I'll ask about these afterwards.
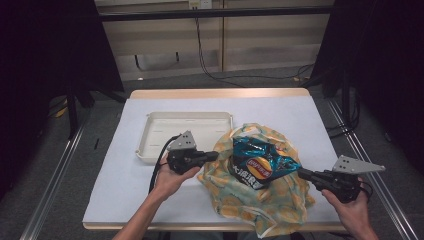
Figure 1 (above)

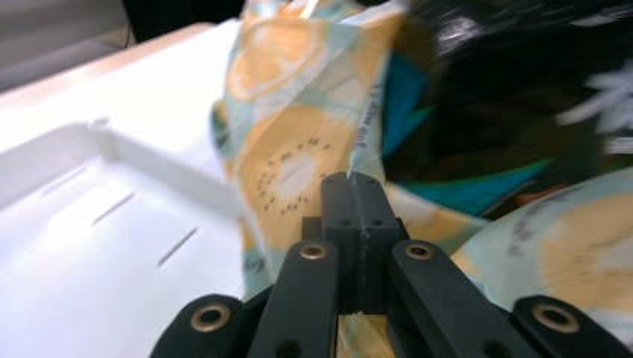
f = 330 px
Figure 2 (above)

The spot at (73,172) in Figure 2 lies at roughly 26 centimeters from the camera.
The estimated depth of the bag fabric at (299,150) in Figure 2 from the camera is 11 centimeters.
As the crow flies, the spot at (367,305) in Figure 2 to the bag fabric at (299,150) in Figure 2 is 6 centimeters.
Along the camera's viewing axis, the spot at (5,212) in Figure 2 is 23 centimeters out.
